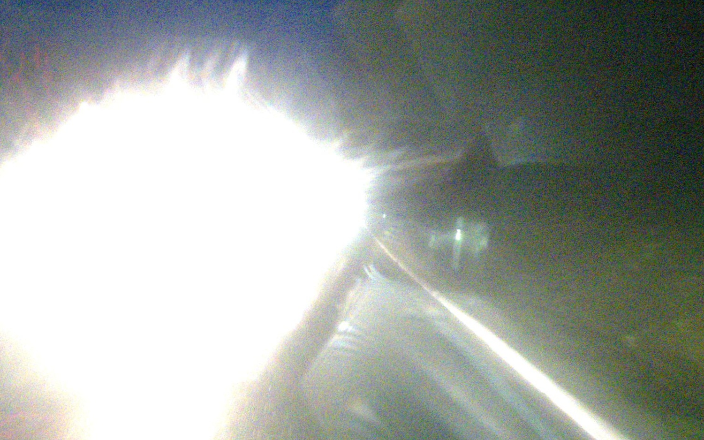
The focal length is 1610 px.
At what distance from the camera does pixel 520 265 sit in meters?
26.4

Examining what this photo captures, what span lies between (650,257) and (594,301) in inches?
33.0

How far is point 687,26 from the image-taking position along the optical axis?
1046 inches

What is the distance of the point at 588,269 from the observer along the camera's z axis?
810 inches

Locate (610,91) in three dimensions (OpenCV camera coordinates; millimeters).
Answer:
(5522, -2727, 34326)

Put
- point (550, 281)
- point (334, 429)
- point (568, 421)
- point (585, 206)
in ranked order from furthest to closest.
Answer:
point (585, 206) > point (550, 281) > point (568, 421) > point (334, 429)

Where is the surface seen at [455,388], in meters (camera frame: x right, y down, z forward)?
(0.78, 1.26, 12.13)

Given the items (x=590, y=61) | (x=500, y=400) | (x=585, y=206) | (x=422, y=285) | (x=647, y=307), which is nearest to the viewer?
(x=500, y=400)

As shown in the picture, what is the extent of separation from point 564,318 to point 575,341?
2.17m

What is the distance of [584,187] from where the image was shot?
32.3 meters

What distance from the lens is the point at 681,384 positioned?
11.6 metres

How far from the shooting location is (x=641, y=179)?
26.6 metres

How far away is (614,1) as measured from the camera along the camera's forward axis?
3425cm

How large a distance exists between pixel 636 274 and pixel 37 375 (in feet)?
24.9

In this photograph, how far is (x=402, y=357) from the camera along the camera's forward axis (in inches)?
568

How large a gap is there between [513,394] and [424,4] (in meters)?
42.3

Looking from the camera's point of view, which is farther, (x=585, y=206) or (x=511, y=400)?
(x=585, y=206)

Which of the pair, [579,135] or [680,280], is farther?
[579,135]

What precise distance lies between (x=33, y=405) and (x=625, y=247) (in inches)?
405

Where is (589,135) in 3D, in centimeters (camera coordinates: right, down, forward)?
(563, -199, 3815)

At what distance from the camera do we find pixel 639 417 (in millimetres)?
9828

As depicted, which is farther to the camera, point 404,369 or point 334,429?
point 404,369

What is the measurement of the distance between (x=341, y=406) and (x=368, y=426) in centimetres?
116
